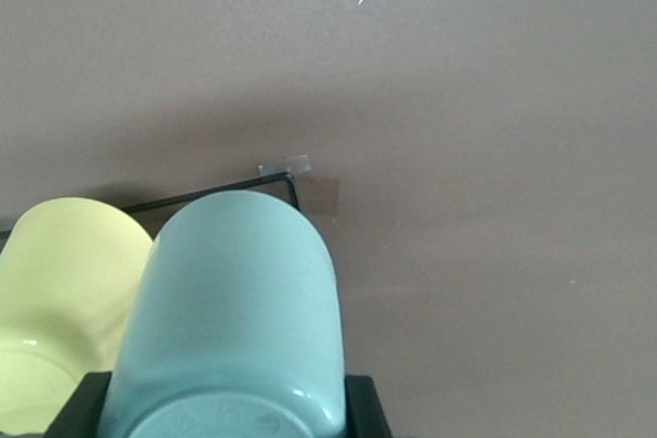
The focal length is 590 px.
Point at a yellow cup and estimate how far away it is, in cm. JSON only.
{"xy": [49, 320], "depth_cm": 21.5}
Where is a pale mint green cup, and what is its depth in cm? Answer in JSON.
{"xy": [222, 429], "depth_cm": 12.2}
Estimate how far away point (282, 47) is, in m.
0.34
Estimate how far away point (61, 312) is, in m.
0.22
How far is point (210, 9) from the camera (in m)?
0.33
